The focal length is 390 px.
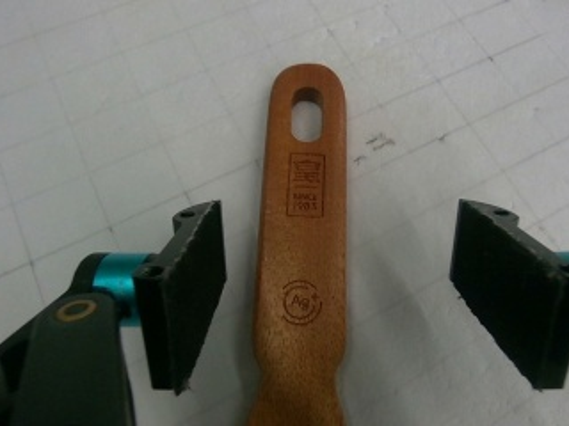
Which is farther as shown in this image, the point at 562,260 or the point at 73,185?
the point at 73,185

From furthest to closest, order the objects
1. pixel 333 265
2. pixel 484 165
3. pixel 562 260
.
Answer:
pixel 484 165 > pixel 333 265 > pixel 562 260

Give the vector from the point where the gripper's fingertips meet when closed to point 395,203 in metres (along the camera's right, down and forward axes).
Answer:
(0.022, -0.009, 0.009)

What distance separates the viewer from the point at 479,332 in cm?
11.0

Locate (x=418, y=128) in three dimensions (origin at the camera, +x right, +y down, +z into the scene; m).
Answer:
(0.046, -0.029, 0.130)

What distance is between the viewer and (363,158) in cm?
12.6

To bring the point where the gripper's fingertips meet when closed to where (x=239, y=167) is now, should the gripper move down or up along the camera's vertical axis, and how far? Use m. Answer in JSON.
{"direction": "up", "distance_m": 0.021}

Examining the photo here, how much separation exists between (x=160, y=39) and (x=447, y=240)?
0.393 ft

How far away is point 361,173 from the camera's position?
12.5 cm

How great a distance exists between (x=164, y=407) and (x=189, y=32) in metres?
0.123

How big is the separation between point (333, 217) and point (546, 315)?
0.057m

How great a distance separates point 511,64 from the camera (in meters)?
0.139

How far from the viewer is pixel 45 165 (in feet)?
0.406

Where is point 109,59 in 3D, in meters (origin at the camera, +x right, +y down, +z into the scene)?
(-0.061, -0.054, 0.136)

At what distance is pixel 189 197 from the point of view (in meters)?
0.121

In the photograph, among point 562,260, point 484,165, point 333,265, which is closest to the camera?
point 562,260

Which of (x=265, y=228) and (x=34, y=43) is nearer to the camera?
(x=265, y=228)

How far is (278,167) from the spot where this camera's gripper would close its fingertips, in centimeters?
2.5

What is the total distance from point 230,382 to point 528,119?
0.130 metres

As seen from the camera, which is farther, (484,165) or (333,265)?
(484,165)

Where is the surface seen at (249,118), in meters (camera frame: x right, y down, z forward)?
(-0.011, -0.032, 0.130)

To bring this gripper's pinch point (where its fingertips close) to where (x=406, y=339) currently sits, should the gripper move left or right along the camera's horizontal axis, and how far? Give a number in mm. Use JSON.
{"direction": "right", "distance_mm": 22}

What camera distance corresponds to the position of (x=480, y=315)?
0.271 ft

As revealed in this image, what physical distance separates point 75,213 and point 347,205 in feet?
0.273

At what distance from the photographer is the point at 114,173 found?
123mm

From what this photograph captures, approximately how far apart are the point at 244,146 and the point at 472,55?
0.298ft

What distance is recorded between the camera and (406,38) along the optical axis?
0.463 ft
